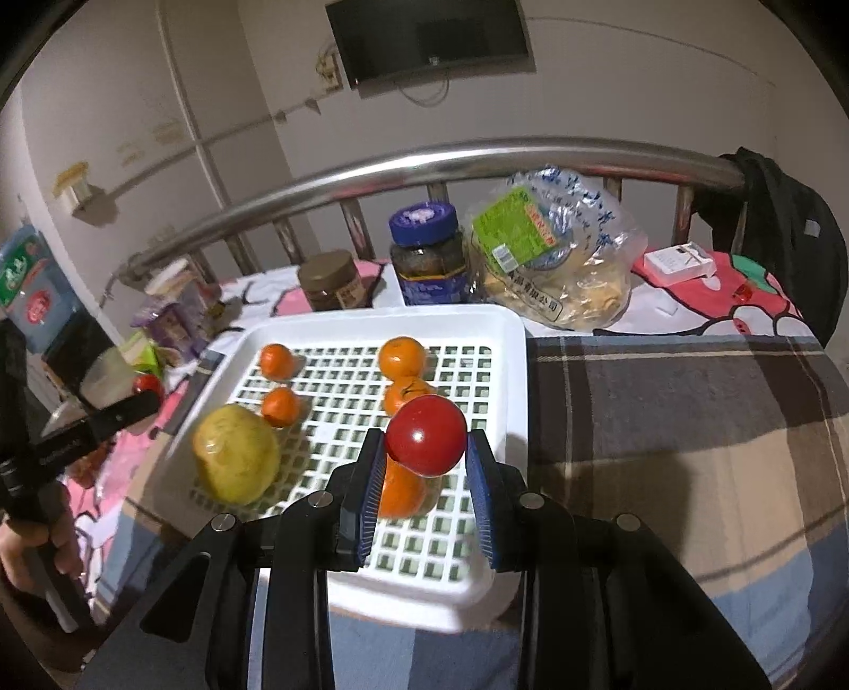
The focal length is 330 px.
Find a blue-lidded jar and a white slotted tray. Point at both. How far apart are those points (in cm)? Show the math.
Blue-lidded jar: pixel (429, 259), depth ≈ 27.9 cm
White slotted tray: pixel (425, 574), depth ≈ 16.7 cm
Gap across the image ≈ 21.7 cm
Depth gap = 27.9 - 16.7 = 11.2 cm
Straight-line distance = √(gap across the image² + depth gap²) = √(21.7² + 11.2²) = 24.4 cm
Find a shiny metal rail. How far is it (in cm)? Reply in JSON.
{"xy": [608, 159], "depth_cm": 33.4}
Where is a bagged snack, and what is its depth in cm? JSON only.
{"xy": [555, 248], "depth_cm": 26.3}
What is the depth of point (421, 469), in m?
0.112
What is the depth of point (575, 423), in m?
0.228
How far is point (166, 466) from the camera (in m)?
0.233
